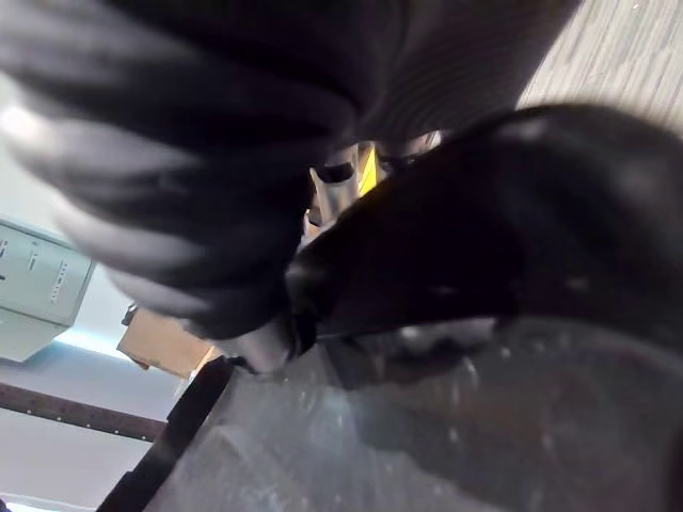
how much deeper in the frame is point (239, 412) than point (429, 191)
Roughly 3.7 cm.
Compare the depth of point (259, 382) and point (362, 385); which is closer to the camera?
Point (362, 385).
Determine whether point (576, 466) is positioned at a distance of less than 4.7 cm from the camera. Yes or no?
No.
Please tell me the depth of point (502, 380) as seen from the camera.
Roughly 9.2 cm.
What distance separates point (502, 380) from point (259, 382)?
Roughly 10.4 cm.
